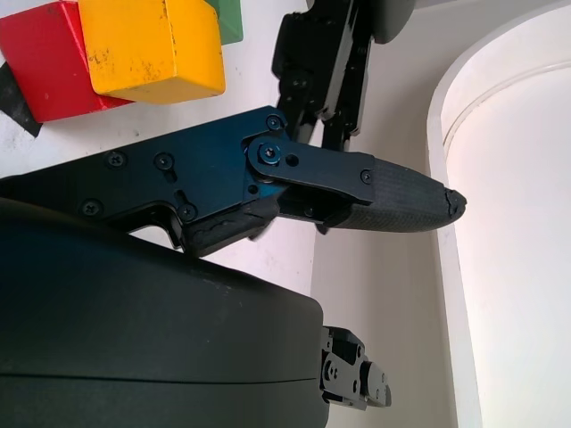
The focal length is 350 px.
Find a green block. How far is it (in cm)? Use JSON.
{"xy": [235, 30], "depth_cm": 33.1}
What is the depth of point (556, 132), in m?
0.869
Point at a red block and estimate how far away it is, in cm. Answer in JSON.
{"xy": [42, 46], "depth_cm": 17.0}
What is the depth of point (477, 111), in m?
0.988
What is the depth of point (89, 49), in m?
0.167
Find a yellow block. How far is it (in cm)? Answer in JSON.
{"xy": [153, 49], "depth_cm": 15.7}
